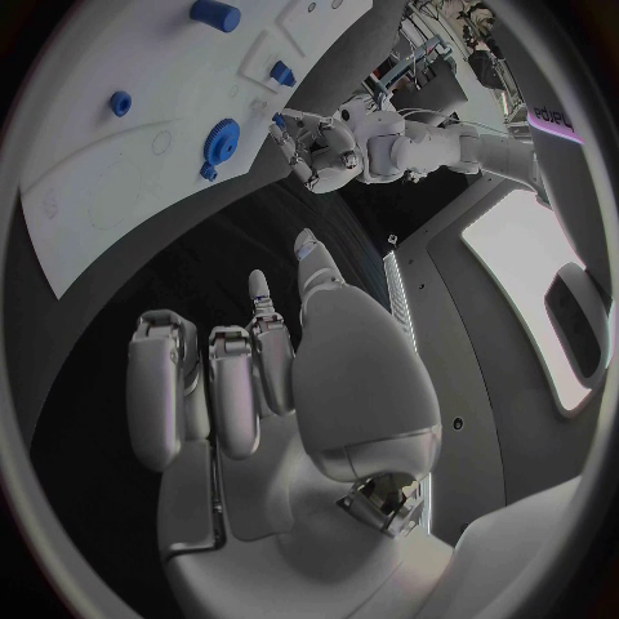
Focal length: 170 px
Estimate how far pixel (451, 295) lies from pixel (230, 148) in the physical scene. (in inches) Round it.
99
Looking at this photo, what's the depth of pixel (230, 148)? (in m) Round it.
0.20
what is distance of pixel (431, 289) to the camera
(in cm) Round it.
207
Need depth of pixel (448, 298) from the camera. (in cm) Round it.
178
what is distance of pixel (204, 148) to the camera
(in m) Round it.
0.17
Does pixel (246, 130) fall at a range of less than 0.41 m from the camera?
yes
